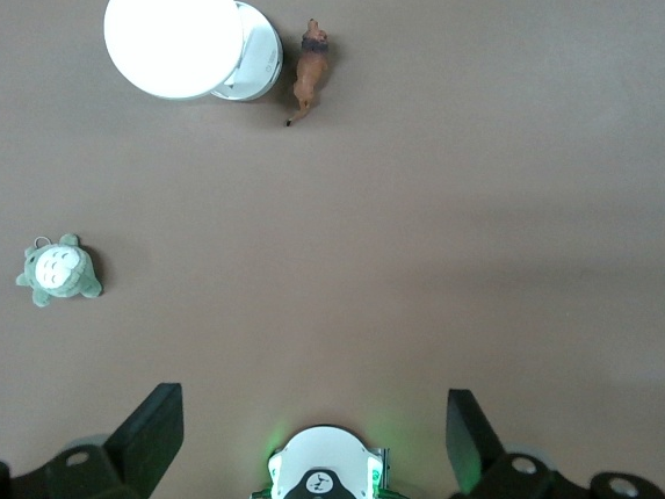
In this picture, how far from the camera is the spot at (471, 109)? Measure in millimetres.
600 millimetres
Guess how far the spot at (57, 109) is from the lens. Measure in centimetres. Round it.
63 centimetres
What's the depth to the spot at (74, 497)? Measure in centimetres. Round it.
9 centimetres
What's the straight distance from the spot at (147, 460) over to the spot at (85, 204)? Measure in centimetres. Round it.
63 centimetres
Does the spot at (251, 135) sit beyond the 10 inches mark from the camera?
Yep
